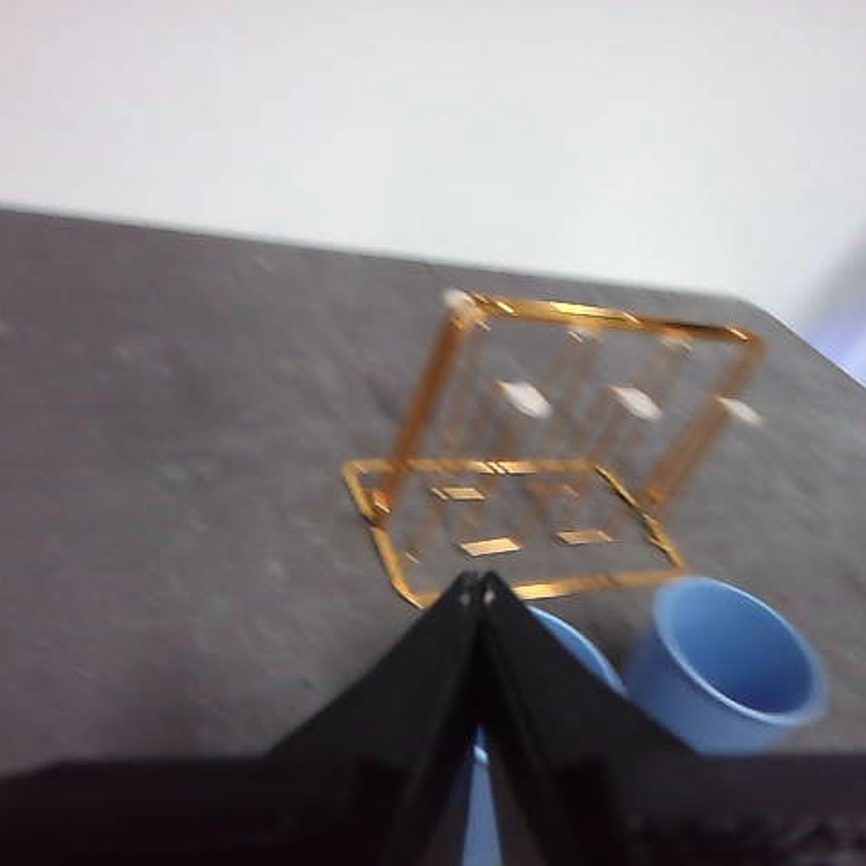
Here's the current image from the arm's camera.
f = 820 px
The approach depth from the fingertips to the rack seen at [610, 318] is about 36.9cm.
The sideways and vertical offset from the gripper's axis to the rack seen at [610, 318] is 8.0cm to the right and 3.5cm down.
